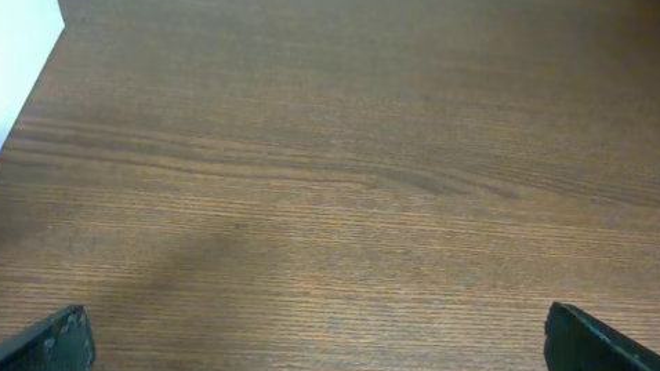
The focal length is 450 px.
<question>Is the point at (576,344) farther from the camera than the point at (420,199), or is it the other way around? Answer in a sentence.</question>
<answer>The point at (420,199) is deeper.</answer>
